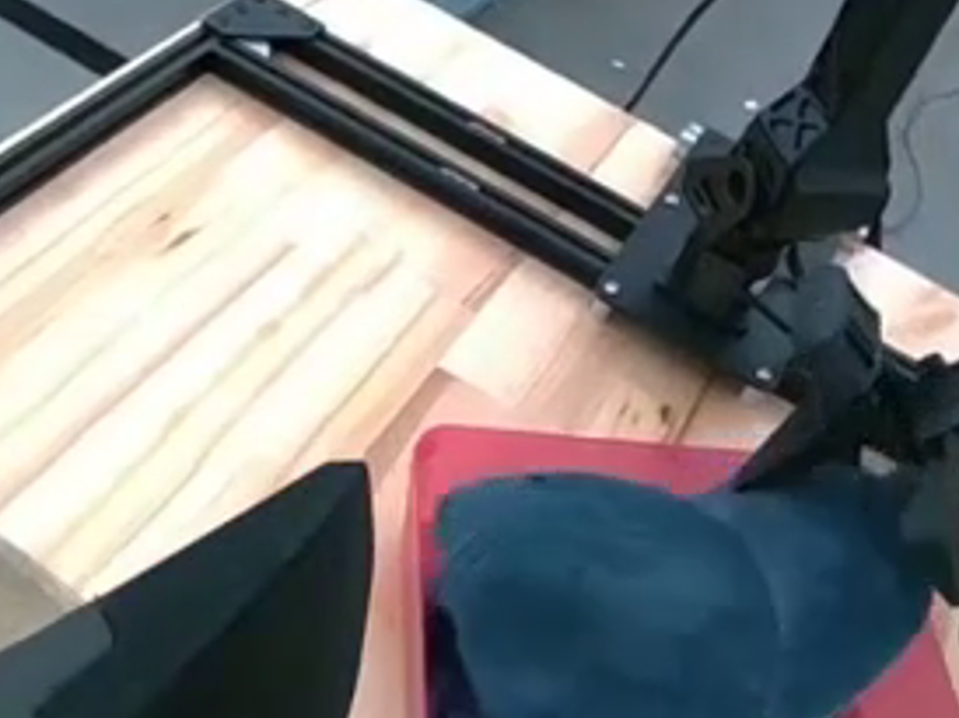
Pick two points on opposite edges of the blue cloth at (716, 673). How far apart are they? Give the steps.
Real size: about 19.7 cm
Endpoints: (432, 680), (883, 669)
Apparent size = sqrt((883 - 432)^2 + (680 - 669)^2) = 451 px
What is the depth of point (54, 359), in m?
0.580
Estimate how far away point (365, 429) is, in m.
0.610
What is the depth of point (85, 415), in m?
0.566
